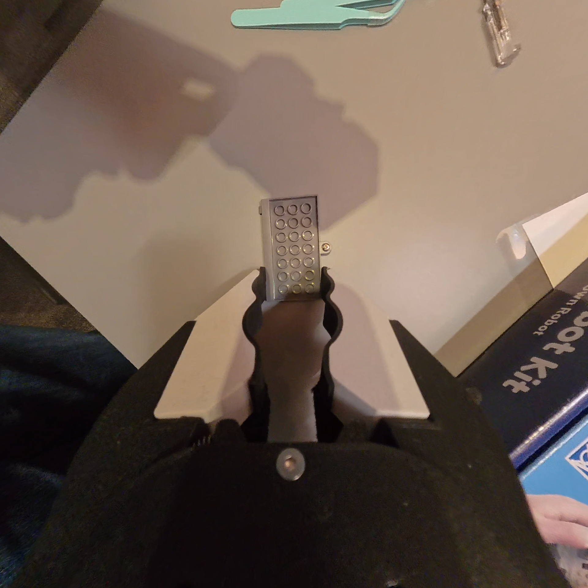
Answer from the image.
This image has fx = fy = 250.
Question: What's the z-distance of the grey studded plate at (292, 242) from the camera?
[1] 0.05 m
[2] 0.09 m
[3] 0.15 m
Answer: 3

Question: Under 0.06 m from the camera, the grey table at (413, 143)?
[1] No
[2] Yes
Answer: 1

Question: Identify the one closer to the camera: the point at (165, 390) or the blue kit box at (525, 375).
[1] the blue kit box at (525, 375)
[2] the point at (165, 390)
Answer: 2

